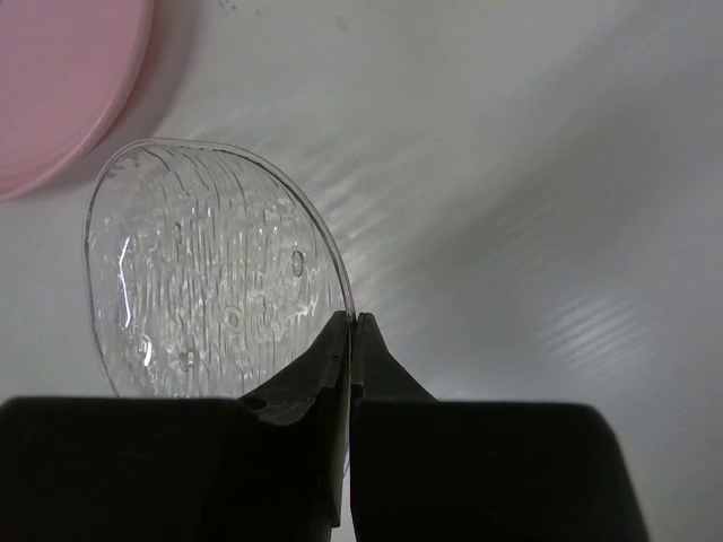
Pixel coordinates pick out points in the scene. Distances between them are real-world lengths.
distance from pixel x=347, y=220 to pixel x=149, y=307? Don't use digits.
Ten centimetres.
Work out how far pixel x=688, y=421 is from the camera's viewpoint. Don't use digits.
Nineteen centimetres.
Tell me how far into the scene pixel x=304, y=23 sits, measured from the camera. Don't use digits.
Nineteen centimetres.
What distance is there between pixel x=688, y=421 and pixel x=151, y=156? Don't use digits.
Twenty-six centimetres.
